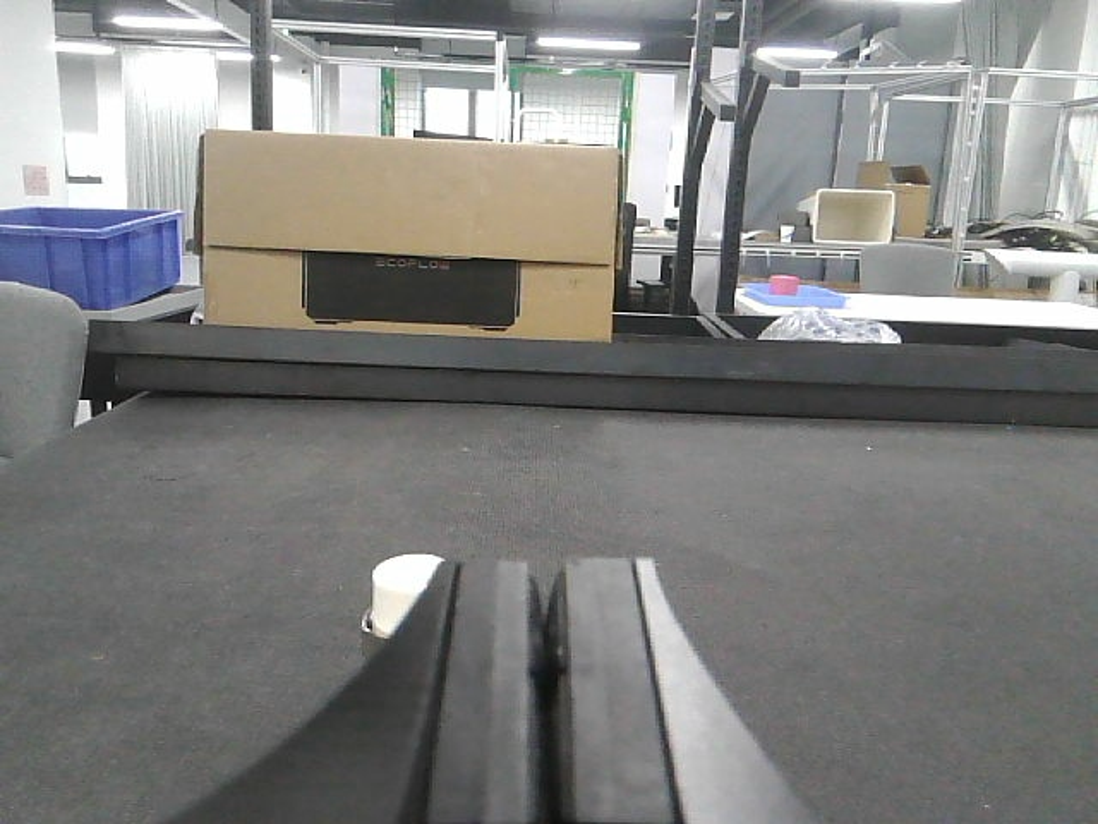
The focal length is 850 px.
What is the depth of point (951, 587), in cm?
55.2
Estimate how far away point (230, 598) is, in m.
0.505
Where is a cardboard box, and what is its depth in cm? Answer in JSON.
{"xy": [407, 232], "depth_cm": 92.4}
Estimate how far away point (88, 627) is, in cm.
47.1
